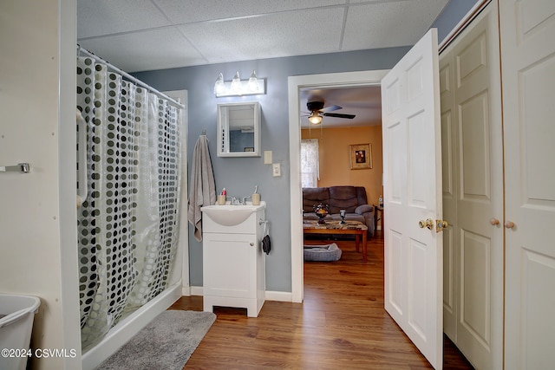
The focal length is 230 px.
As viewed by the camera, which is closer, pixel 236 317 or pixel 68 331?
pixel 68 331

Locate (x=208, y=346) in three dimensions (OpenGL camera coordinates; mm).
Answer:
(-466, -1090, -1573)

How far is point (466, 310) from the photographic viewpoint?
1387 mm

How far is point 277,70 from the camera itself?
2.19m

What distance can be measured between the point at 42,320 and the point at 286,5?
2077 mm

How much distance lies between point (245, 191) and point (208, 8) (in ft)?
4.74

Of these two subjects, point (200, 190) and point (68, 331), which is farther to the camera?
point (200, 190)

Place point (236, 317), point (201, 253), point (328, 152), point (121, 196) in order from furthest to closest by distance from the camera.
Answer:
point (328, 152)
point (201, 253)
point (236, 317)
point (121, 196)

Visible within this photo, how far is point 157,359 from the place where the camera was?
1448 millimetres

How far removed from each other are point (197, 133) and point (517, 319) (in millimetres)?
2521

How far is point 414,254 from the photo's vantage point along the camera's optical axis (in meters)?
1.52

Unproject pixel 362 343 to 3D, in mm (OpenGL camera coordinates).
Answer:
(582, -1082, -1588)

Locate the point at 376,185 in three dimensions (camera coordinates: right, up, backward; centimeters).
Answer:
(228, 0, -535)

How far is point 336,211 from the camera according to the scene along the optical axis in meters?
5.00

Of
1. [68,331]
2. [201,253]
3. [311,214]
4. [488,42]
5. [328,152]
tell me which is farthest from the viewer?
[328,152]

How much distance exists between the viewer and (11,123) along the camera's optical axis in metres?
0.96

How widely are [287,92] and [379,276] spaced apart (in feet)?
7.49

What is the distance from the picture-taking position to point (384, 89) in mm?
1953

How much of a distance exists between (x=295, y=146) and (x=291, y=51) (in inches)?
33.2

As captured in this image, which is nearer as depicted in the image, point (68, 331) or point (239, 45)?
point (68, 331)

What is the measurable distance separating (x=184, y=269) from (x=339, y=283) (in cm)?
165

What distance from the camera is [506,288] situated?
3.60 feet

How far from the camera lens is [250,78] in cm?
214
